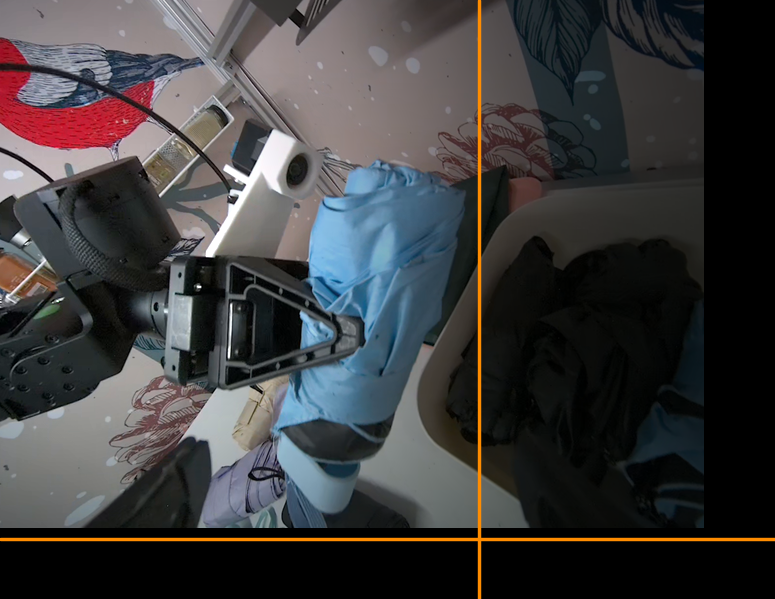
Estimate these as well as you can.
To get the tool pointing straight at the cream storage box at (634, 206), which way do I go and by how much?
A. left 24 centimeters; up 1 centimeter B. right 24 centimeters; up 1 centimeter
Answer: B. right 24 centimeters; up 1 centimeter
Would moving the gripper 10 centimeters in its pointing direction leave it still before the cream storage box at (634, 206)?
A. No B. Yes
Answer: B. Yes
